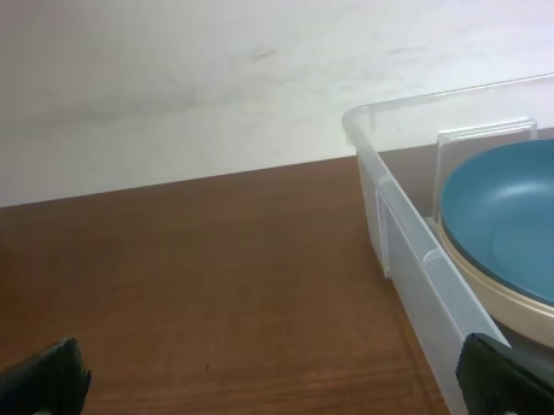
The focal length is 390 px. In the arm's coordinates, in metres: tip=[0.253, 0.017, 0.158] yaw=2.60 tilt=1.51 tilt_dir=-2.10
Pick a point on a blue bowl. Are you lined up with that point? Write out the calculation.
Blue bowl: pixel (553, 200)
Going straight down, the gripper lands: below the image
Gap right in the image ≈ 0.230 m
Gap up in the image ≈ 0.244 m
Image right, in the arm's axes = (cos(yaw), sin(yaw)) = (cos(2.60), sin(2.60)) = (-0.857, 0.516)
Image up, in the arm's axes = (-sin(yaw), cos(yaw)) = (-0.516, -0.857)
Move = gap right × image right + gap up × image up = 0.230 × (-0.857, 0.516) + 0.244 × (-0.516, -0.857) = (-0.323, -0.090) m
Goal = tip + move = (0.253, 0.017) + (-0.323, -0.090) = (-0.070, -0.073) m
Distance to move = √((-0.323)² + (-0.090)²) = 0.335 m
Lined up (within 0.02 m)? 0.335 ≥ 0.02, so no
